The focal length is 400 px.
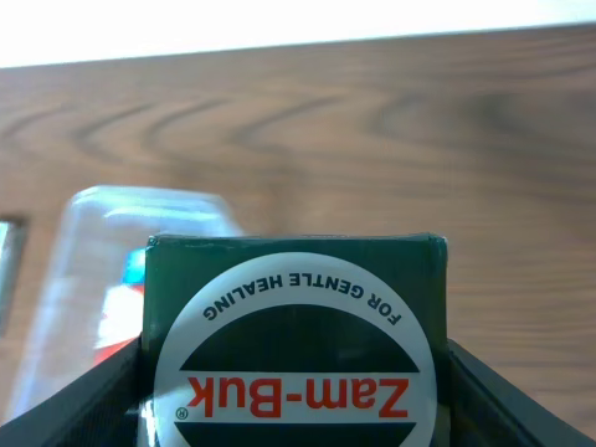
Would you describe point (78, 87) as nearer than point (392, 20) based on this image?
No

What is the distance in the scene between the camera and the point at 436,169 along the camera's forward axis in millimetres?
344

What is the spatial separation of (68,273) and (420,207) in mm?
284

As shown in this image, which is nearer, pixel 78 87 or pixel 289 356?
pixel 289 356

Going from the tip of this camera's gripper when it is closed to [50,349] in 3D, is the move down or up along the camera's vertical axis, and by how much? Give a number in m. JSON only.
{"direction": "down", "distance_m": 0.059}

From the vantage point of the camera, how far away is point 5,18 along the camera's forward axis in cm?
41.3

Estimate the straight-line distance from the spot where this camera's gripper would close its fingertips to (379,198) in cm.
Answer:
27.2

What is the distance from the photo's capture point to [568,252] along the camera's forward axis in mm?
303

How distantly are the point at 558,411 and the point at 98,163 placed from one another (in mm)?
476

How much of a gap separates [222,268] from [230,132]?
34.5 centimetres

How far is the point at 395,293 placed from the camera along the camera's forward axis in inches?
3.18

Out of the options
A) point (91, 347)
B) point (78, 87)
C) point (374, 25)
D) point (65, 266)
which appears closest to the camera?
point (65, 266)

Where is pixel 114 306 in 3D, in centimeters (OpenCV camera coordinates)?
(-15.5, 7.0, 34.0)

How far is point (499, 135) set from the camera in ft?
1.10

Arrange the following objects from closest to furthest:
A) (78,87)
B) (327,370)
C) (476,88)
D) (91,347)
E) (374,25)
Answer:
(327,370), (91,347), (476,88), (374,25), (78,87)

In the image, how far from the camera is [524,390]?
0.951 feet

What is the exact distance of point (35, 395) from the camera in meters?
0.29

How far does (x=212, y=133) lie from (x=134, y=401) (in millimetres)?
359

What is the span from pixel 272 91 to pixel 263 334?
36.1 cm

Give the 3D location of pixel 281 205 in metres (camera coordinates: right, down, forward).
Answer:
(-0.016, -0.017, 0.373)

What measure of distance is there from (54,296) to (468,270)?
0.32 m

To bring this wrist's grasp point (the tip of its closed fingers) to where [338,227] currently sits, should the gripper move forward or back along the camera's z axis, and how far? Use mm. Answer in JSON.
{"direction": "forward", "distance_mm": 259}

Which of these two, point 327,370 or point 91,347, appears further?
point 91,347

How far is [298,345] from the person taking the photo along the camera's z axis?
0.258 feet

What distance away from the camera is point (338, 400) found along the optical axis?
0.255 feet

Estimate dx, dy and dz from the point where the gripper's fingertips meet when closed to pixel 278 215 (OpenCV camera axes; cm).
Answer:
(-1.7, -4.2, 27.6)

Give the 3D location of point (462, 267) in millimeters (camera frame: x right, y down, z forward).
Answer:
(131, 35, 320)
